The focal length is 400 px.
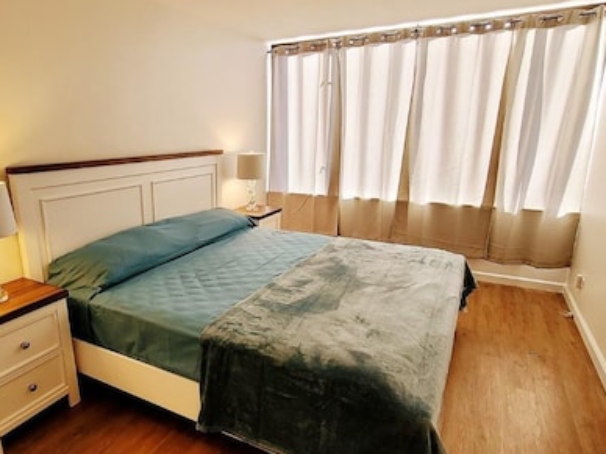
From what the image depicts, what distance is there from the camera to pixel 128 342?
1.80 m

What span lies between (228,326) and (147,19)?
225cm

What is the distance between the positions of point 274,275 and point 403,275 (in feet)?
2.41

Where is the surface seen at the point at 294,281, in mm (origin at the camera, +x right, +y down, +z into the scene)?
(-62, 301, 2215)

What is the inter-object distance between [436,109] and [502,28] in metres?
0.74

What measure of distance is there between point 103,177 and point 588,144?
3613mm

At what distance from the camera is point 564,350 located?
2851 mm

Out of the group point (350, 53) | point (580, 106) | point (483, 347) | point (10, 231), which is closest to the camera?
point (10, 231)

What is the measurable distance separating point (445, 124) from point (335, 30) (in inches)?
52.2

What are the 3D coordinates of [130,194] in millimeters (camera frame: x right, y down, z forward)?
(-1192, -224, 2640)

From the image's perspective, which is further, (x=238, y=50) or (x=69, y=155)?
(x=238, y=50)

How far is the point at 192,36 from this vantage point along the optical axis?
3.16 meters

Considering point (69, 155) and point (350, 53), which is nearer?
point (69, 155)

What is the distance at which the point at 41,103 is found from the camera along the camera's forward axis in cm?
206

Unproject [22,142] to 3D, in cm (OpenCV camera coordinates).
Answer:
(-149, -45, 197)

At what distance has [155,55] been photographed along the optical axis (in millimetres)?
2811

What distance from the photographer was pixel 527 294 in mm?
3755

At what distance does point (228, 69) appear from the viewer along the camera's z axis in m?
3.70

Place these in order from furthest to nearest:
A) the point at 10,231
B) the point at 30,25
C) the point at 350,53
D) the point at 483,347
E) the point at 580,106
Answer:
the point at 350,53, the point at 580,106, the point at 483,347, the point at 30,25, the point at 10,231

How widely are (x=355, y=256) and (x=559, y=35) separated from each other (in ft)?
7.94

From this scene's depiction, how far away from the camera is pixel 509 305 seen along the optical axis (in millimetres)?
3521

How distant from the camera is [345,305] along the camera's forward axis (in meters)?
1.96
